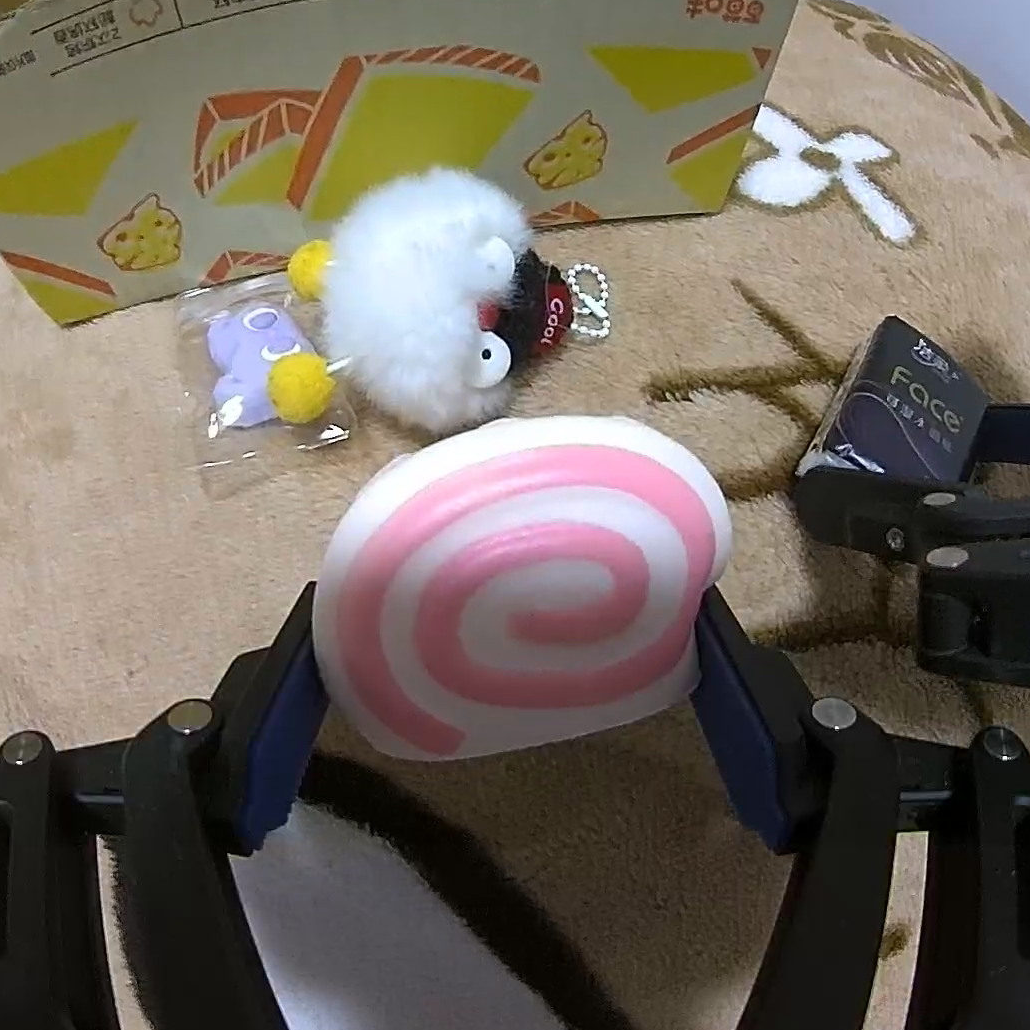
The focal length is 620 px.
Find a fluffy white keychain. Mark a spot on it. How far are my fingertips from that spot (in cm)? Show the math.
Where the fingertips would meet: pixel (510, 595), depth ≈ 13.1 cm
Fluffy white keychain: pixel (418, 302), depth ≈ 12.4 cm
Ahead = object depth - fingertip depth = 12.4 - 13.1 = -0.7 cm
Right of the fingertips ≈ -1.9 cm
Down from the fingertips ≈ -6.2 cm
Distance = √(ahead² + right² + down²) = √((-0.7)² + (-1.9)² + (-6.2)²) = 6.5 cm
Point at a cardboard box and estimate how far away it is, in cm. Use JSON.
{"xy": [359, 91], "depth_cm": 13.0}
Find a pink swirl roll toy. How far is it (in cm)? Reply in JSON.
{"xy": [524, 581], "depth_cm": 9.1}
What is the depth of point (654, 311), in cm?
18.0
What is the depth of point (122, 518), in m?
0.141
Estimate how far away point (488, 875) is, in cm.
11.0
